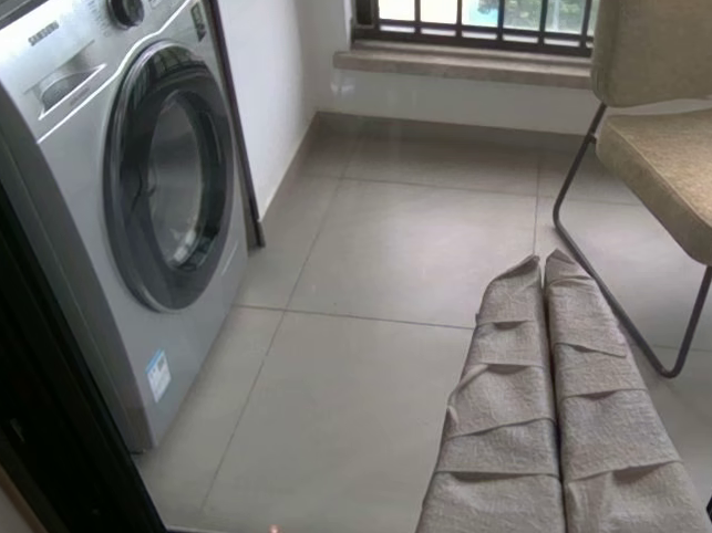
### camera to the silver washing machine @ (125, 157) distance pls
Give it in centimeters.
118.5

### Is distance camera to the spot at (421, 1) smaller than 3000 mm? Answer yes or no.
Yes.

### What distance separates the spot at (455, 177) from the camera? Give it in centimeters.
207.6

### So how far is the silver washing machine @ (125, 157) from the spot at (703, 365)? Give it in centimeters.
123.2

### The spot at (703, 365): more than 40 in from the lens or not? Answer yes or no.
Yes.

